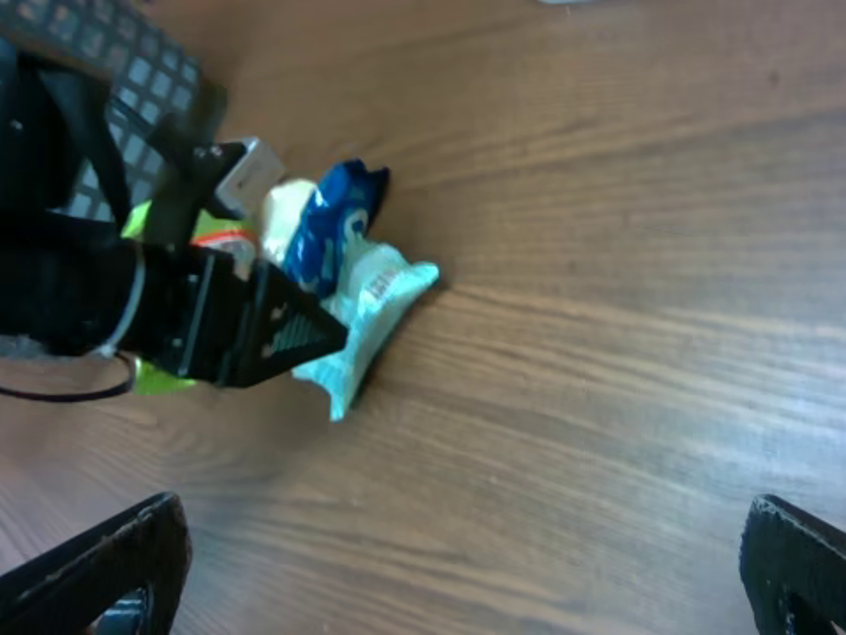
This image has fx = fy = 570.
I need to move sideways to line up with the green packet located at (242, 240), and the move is 18.2 centimeters to the left.
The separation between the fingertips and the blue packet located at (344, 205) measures 37.0 centimeters.
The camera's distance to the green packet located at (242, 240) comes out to 46.6 centimeters.
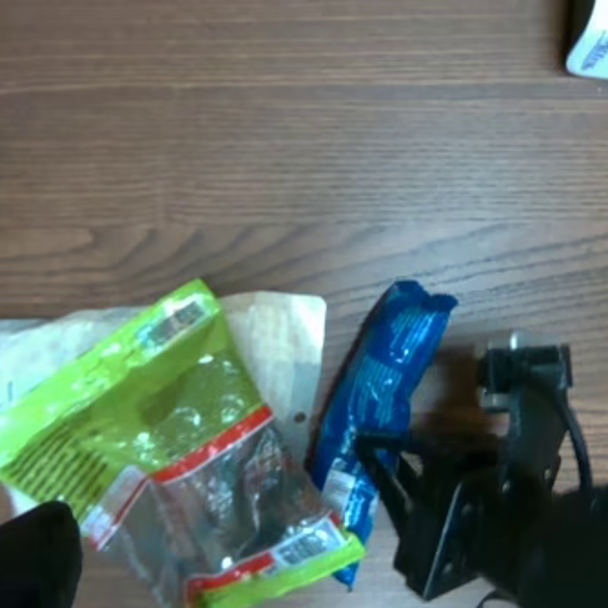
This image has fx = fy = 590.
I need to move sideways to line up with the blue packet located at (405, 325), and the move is 1.3 centimeters to the right.
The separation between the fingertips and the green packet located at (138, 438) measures 24.8 centimeters.
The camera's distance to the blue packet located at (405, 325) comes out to 34.2 centimeters.
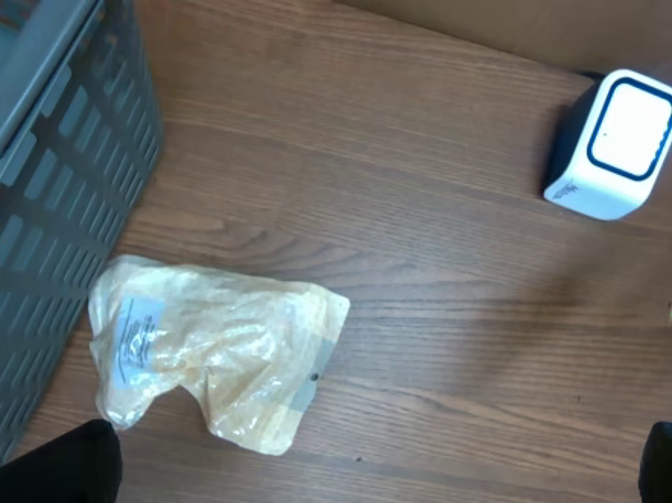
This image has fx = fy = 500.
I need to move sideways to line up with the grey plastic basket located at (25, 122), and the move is 13.6 centimeters to the left.
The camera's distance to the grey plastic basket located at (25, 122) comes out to 19.1 centimeters.
